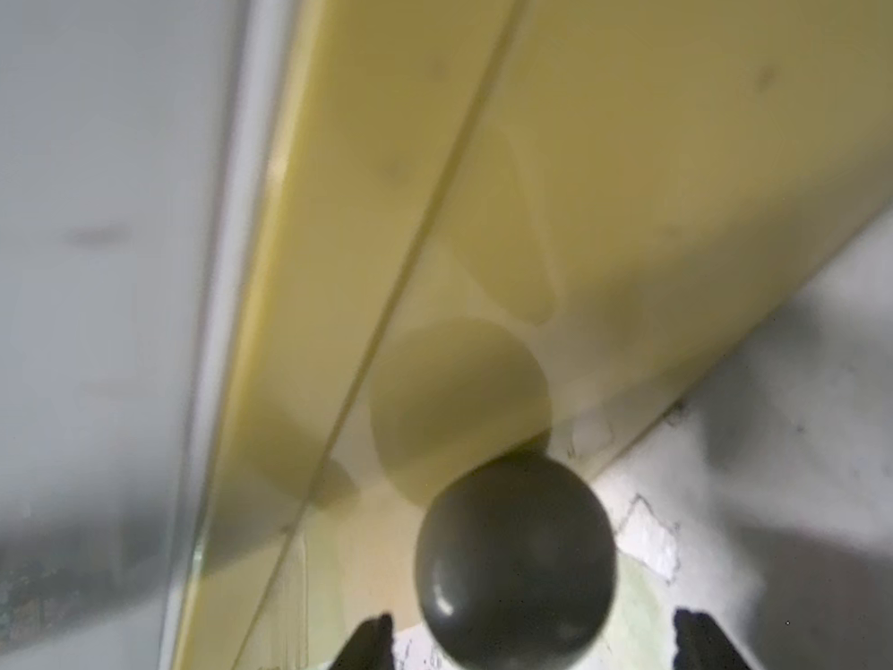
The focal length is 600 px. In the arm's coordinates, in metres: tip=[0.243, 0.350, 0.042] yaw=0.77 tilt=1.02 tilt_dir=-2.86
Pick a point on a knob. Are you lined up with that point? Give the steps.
Knob: pixel (515, 568)
Spot straight below the gripper: (645, 586)
Offset right in the picture ≈ 0.014 m, after correcting for the viewing angle (in raw pixels, the point is left of the landing spot)
Offset up in the picture ≈ 0.019 m
Picture right, in the arm's axes = (cos(yaw), sin(yaw)) = (cos(0.77), sin(0.77)) = (0.718, 0.696)
Picture up, in the arm's axes = (-sin(yaw), cos(yaw)) = (-0.696, 0.718)
Move = offset right * picture right + offset up * picture up = 0.014 * (0.718, 0.696) + 0.019 * (-0.696, 0.718) = (-0.003, 0.023) m
Goal = tip + move = (0.243, 0.350) + (-0.003, 0.023) = (0.240, 0.373) m
Length of the move = sqrt((-0.003)^2 + 0.023^2) = 0.023 m
Lined up (within 0.02 m)? 0.023 >= 0.02, so no
